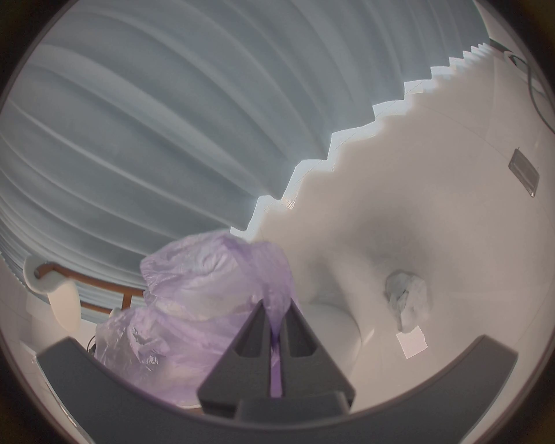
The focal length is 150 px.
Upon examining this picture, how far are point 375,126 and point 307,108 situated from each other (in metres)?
0.249

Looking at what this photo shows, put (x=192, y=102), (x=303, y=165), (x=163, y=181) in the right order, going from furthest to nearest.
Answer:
1. (x=303, y=165)
2. (x=163, y=181)
3. (x=192, y=102)

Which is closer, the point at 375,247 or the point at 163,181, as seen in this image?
the point at 375,247

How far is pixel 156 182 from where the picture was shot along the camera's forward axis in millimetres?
365

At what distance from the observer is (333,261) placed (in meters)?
0.346

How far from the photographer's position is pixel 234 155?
40.5 cm

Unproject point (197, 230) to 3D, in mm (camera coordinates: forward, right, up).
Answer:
(533, -301, -29)

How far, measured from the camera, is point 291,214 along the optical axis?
485 millimetres

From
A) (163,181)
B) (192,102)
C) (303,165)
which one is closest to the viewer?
(192,102)

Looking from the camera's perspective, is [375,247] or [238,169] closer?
[375,247]

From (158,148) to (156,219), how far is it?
0.261 m

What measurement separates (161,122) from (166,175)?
15.0 cm

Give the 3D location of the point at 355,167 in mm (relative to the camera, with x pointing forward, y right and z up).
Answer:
(398, 234, 164)

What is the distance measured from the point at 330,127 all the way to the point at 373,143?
146mm

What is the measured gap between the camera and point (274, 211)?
1.762ft

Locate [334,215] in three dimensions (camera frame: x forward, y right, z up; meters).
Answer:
(0.390, 0.154, 0.020)

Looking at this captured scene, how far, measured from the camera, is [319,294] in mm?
335

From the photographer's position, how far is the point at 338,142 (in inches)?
17.88

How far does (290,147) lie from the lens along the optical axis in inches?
17.37

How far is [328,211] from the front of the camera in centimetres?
40.5

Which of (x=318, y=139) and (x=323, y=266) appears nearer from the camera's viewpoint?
(x=323, y=266)

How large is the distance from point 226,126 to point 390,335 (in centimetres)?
61.2

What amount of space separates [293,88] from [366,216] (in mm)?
376
